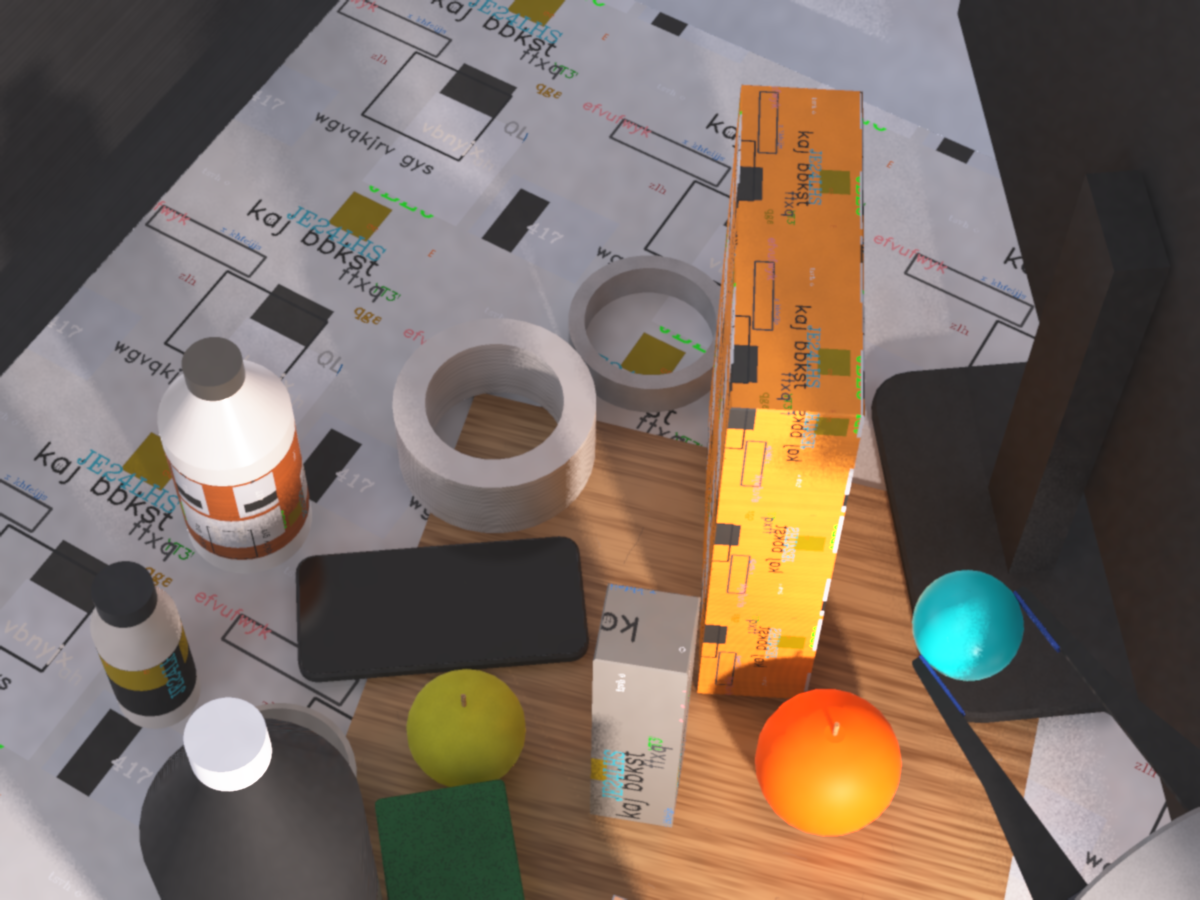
> I need to know: is the box at (783,388) nearer the camera than the phone at (440,609) is?
yes
> Is the distance from the camera to pixel (1186,731) smaller than the distance from the camera to the ball at (967,625)?
no
> How far off is pixel (977,173) from whoever took this picture in cm?
approximately 134.2 cm
> Work out how far pixel (52,383) is from the camera's viewpoint. (Unit: cm)
approximately 125.0 cm
> Find the distance between pixel (326,86) and the camera. (Unit: cm)
approximately 137.3 cm
